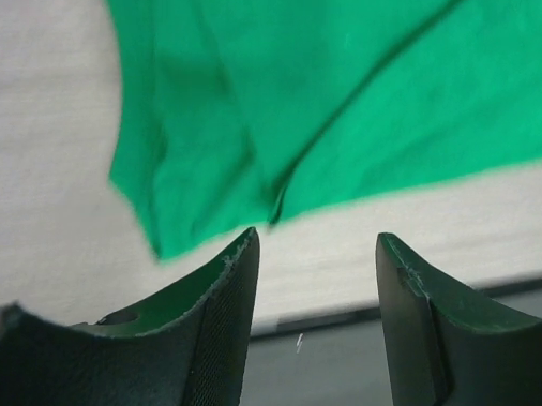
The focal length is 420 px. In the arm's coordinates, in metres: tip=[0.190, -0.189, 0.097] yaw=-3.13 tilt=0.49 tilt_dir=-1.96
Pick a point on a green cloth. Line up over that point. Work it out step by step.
Green cloth: pixel (309, 70)
Where the gripper would land: (289, 160)
Gap right in the image: about 0.011 m
Gap up in the image: about 0.047 m
Image right, in the arm's axes = (cos(yaw), sin(yaw)) = (cos(-3.13), sin(-3.13)) = (-1.000, -0.012)
Image up, in the arm's axes = (-sin(yaw), cos(yaw)) = (0.012, -1.000)
Move = gap right * image right + gap up * image up = 0.011 * (-1.000, -0.012) + 0.047 * (0.012, -1.000) = (-0.010, -0.047) m
Goal = tip + move = (0.190, -0.189) + (-0.010, -0.047) = (0.180, -0.236) m
Distance to move = sqrt((-0.010)^2 + (-0.047)^2) = 0.048 m
Lined up before moving (within 0.02 m)? 0.048 >= 0.02, so no
